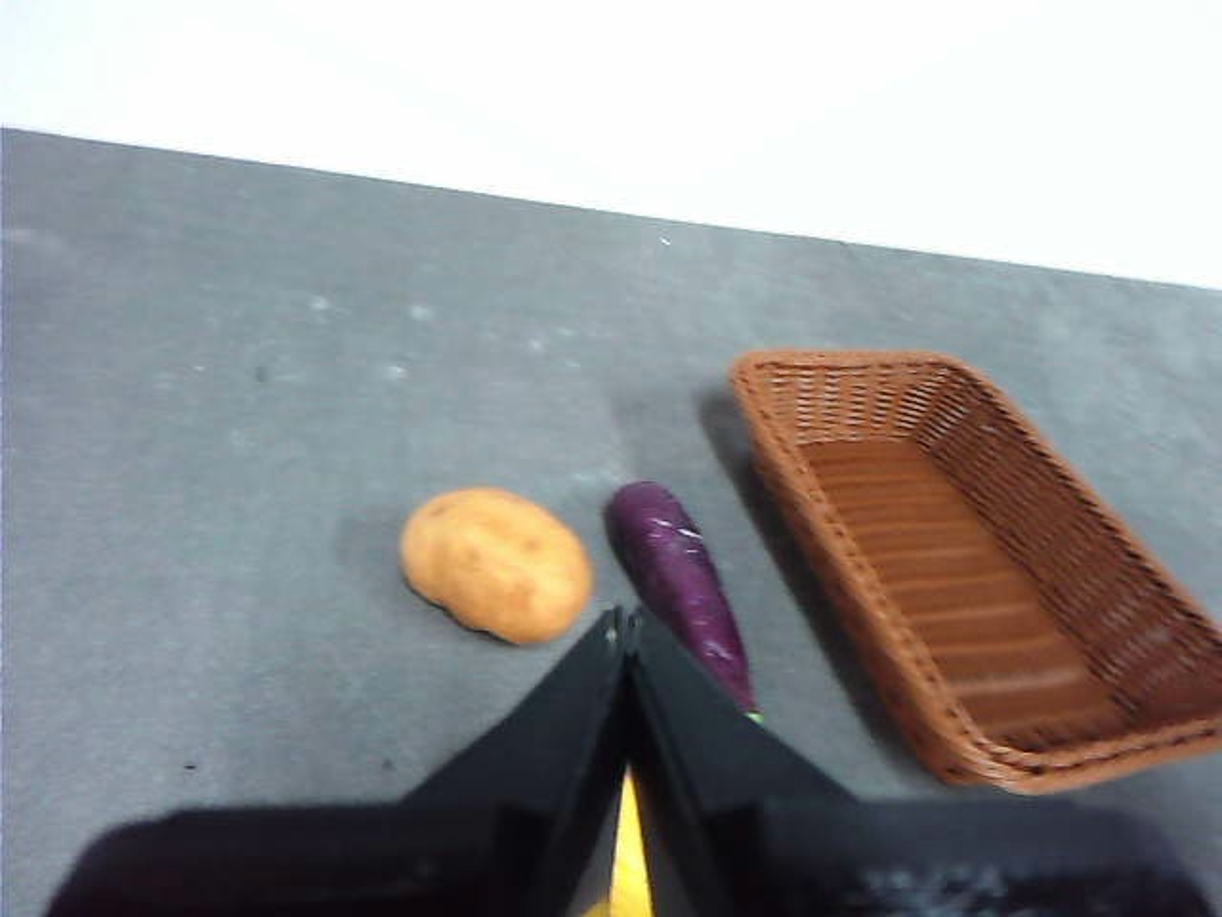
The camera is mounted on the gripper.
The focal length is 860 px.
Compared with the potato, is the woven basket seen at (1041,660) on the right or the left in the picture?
right
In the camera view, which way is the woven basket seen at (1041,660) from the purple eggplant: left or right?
right
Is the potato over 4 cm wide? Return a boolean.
true
